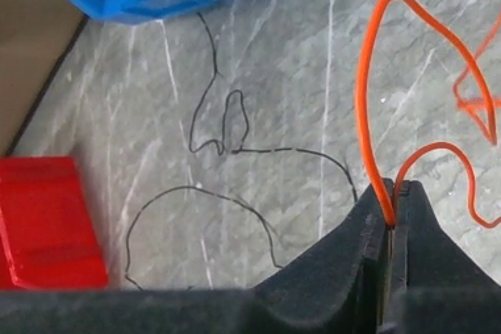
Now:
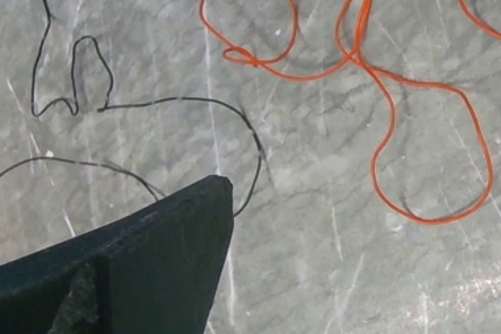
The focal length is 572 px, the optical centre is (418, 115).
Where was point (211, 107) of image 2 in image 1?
[322, 160]
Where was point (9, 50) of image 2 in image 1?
[185, 97]
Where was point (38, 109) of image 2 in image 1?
[195, 147]
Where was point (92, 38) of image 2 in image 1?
[240, 92]
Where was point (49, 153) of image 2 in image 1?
[199, 184]
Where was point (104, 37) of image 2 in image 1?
[251, 92]
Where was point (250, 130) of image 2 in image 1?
[350, 185]
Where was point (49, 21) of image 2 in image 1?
[214, 76]
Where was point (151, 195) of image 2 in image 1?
[266, 232]
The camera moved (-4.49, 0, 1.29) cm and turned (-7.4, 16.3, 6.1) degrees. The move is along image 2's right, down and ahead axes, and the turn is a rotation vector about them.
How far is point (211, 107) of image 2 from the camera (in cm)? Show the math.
In image 1: (322, 160)
Lens distortion: small
Corrected for the turn = (322, 160) rotated by (7.4, -16.3, -6.1) degrees = (144, 106)
Parallax in x = 144 - 211 = -67 px
Pixels from centre = 144 - 418 = -274 px
Depth = (focal length · move right - pixels from centre · move ahead) / parallax = (572 · (-4.49) - (-274) · 1.29) / (-67) = (-2568.28 - (-353.46)) / (-67) = -2214.82 / (-67) = 33.1 cm
